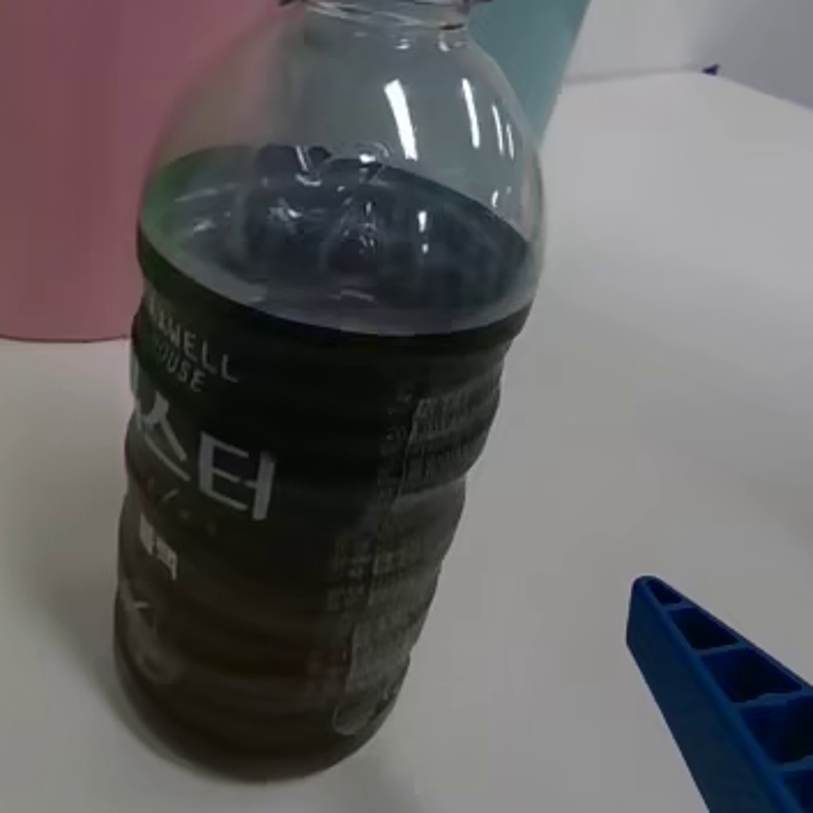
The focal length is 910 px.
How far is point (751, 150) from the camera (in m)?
0.65
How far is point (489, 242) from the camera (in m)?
0.14
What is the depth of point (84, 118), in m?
0.28
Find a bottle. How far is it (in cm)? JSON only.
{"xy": [337, 268], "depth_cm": 12.8}
